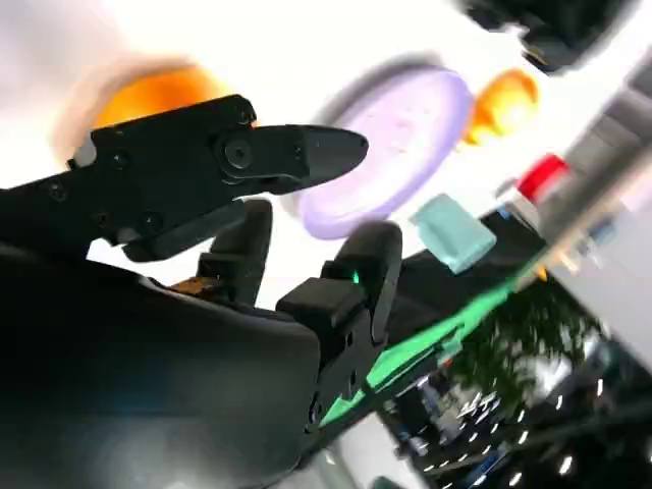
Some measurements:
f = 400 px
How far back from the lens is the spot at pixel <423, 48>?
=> 32 cm
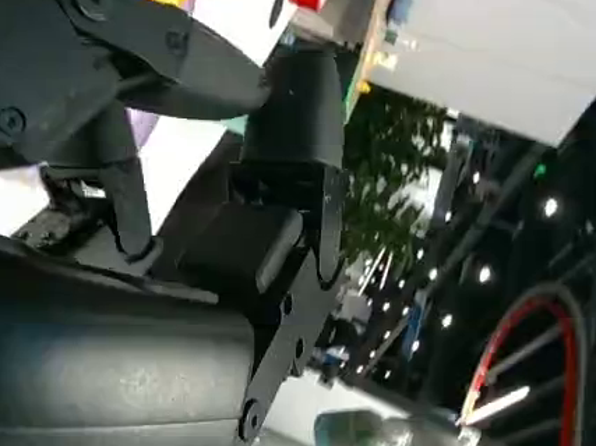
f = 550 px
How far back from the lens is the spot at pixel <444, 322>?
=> 543 cm
